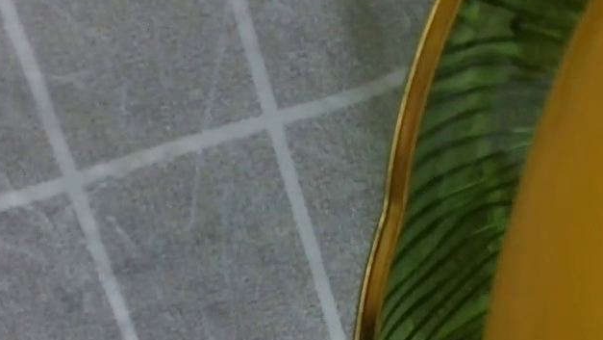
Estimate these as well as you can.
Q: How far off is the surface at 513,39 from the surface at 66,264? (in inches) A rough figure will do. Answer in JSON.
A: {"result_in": 3}
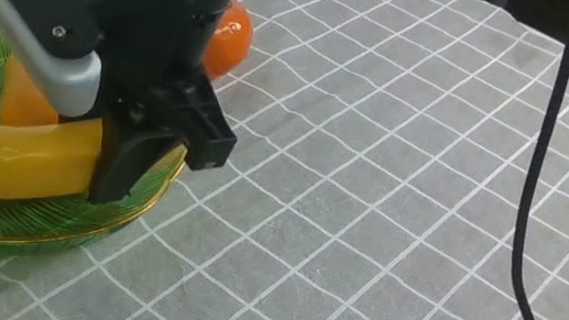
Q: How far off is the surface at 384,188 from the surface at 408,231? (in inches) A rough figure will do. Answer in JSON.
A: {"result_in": 2}
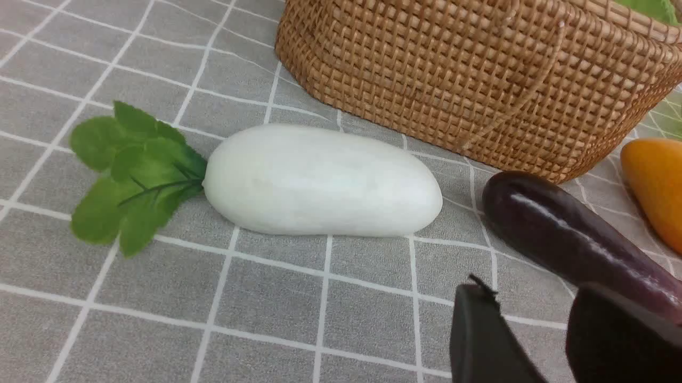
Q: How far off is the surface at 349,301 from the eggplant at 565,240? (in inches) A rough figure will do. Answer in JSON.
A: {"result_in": 5}
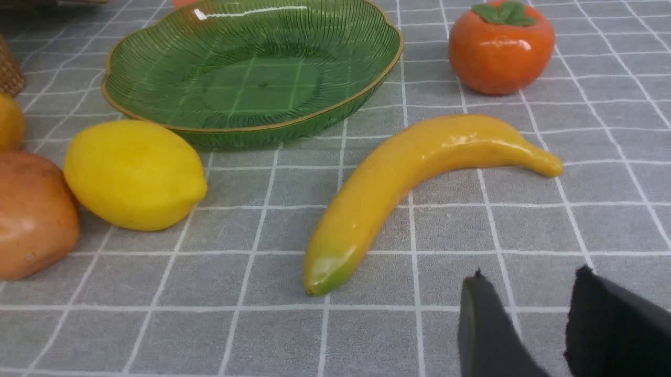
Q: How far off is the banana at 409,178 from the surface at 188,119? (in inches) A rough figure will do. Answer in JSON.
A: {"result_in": 8}
